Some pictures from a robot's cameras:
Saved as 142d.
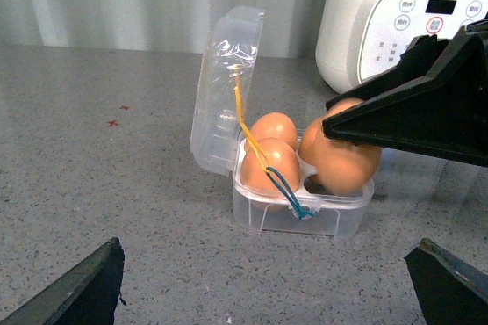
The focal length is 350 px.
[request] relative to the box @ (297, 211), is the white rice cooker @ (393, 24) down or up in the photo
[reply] up
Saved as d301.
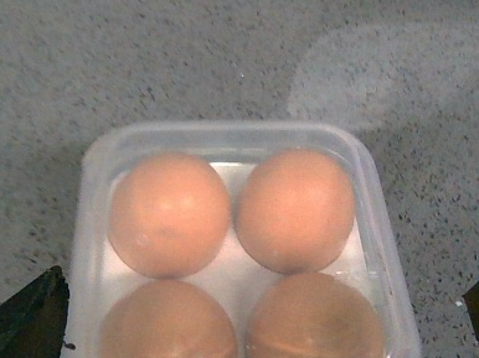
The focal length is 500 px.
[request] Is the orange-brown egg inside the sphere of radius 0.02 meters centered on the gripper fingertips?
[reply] No.
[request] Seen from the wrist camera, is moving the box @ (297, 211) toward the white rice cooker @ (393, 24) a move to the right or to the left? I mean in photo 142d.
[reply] right
